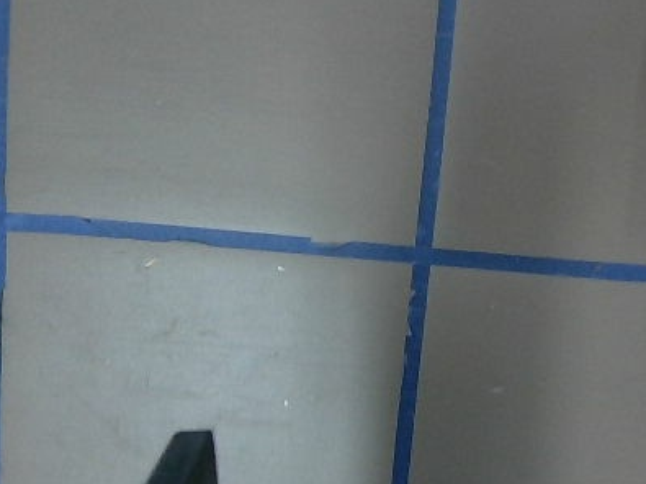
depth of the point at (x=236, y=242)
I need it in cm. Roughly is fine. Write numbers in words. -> Forty-four centimetres.
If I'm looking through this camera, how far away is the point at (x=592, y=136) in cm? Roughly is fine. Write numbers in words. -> Forty-two centimetres.
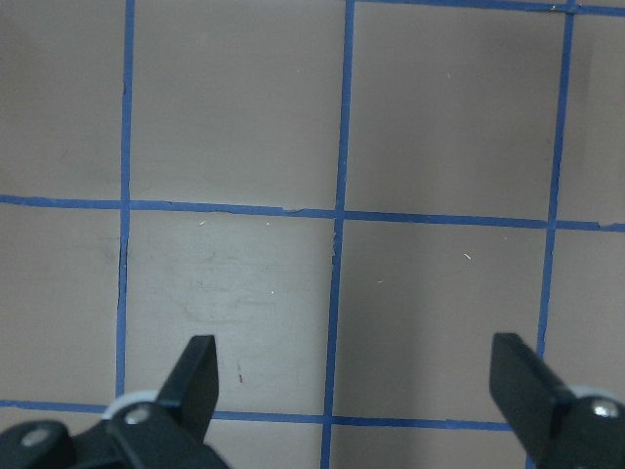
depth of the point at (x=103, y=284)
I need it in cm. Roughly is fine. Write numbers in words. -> Fifty-two centimetres.
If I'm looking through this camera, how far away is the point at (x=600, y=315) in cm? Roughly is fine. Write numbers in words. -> Fifty-three centimetres.
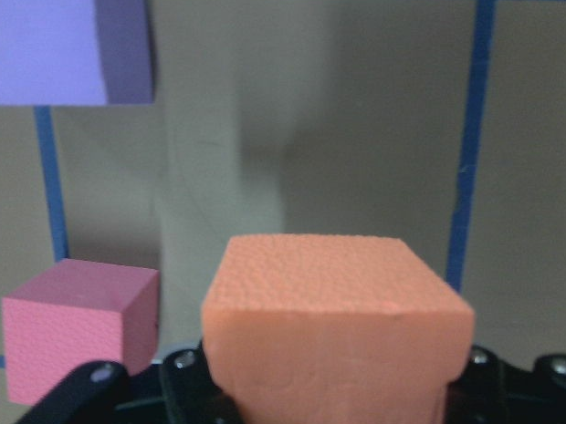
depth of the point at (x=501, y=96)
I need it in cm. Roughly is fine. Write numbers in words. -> Twenty-three centimetres.
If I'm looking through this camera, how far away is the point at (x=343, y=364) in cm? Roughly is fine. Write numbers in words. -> Ten centimetres.
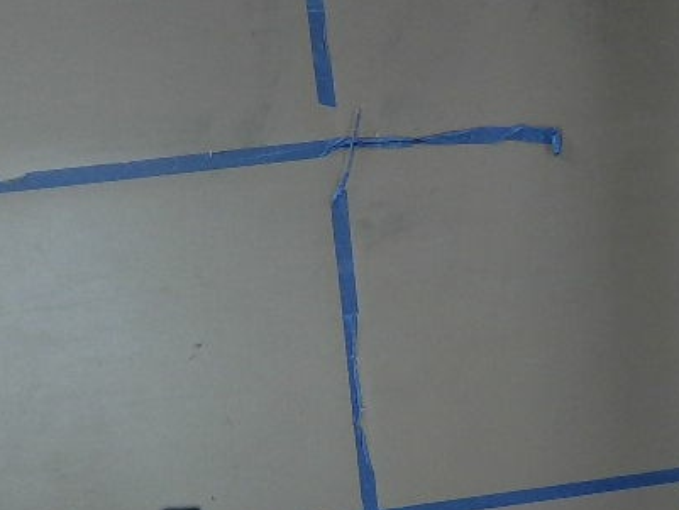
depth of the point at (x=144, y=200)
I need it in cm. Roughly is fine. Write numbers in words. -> Forty-six centimetres.
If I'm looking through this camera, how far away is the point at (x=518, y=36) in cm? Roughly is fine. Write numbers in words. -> Forty-four centimetres.
